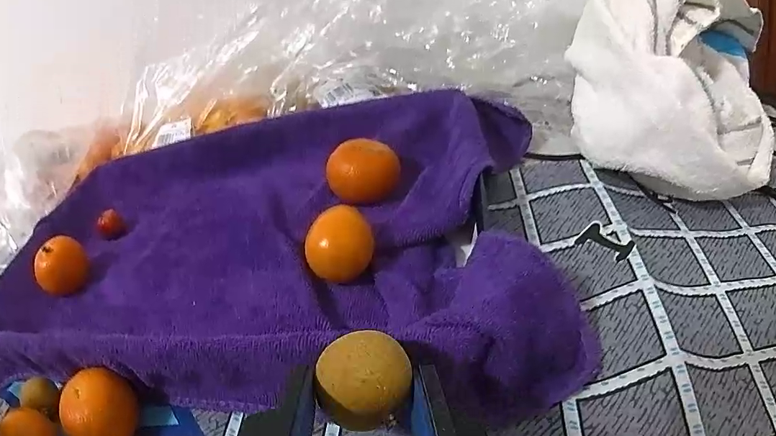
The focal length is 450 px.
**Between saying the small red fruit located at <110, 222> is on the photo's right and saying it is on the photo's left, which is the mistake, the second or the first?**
the first

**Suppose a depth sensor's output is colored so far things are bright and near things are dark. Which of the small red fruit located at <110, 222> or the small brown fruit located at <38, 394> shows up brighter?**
the small red fruit

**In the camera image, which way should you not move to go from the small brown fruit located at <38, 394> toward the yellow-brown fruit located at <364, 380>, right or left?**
left

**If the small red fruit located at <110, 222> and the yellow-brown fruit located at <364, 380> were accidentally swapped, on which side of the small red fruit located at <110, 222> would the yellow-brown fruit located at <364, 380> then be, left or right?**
left

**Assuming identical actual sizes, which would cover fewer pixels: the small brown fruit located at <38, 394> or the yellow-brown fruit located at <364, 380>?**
the small brown fruit

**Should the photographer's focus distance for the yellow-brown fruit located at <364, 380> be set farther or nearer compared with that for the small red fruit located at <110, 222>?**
nearer

